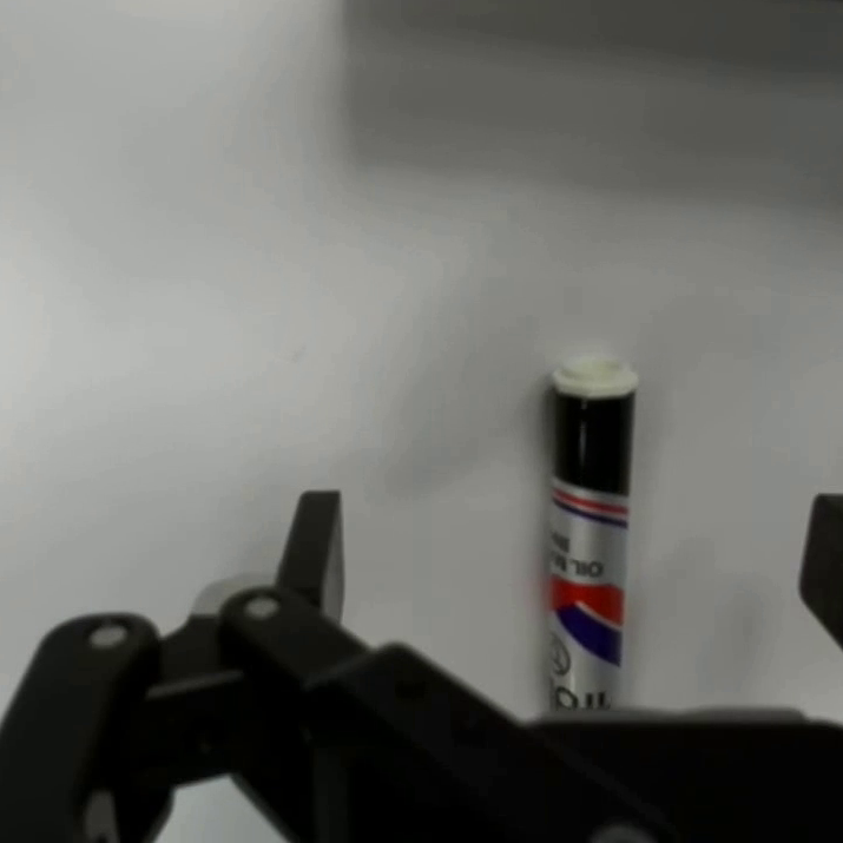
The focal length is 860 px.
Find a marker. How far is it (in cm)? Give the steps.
Location: (593, 381)
Edges: (550, 532), (627, 535)
Span in the image = √((627 − 550)² + (535 − 532)²) = 77 px
Actual span ≈ 1.5 cm
Distance = focal length × actual span ÷ span in the image = 860 × 1.5 ÷ 77 = 16.8 cm
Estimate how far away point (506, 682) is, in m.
0.20
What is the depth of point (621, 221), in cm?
16.7
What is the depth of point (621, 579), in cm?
18.0
